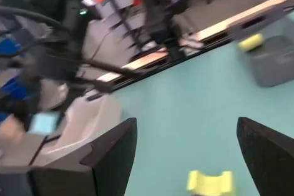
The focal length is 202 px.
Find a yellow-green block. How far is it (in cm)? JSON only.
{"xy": [211, 182], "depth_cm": 29.3}
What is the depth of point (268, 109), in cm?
36.1
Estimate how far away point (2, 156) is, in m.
2.59
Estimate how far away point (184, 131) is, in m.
0.41
